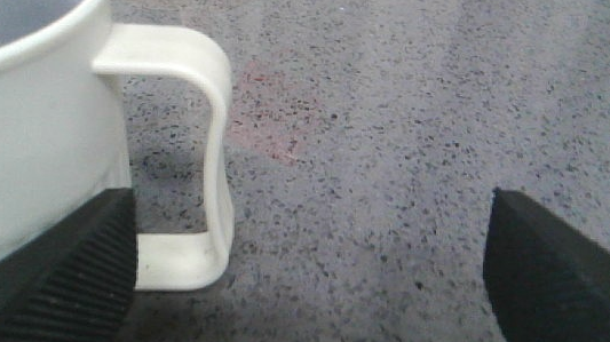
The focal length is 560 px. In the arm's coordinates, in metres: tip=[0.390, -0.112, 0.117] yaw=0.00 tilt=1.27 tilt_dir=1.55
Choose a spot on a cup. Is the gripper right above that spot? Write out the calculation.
Cup: pixel (30, 95)
Going straight down, the gripper lands: below the image
Error right in the image ≈ -0.055 m
Error up in the image ≈ 0.008 m
Image right, in the arm's axes = (cos(yaw), sin(yaw)) = (cos(0.00), sin(0.00)) = (1.000, 0.000)
Image up, in the arm's axes = (-sin(yaw), cos(yaw)) = (0.000, 1.000)
Move = error right × image right + error up × image up = -0.055 × (1.000, 0.000) + 0.008 × (0.000, 1.000) = (-0.055, 0.008) m
Target = tip + move = (0.390, -0.112) + (-0.055, 0.008) = (0.335, -0.104) m
Length of the move = √((-0.055)² + 0.008²) = 0.056 m
Lined up (within 0.02 m)? 0.056 ≥ 0.02, so no
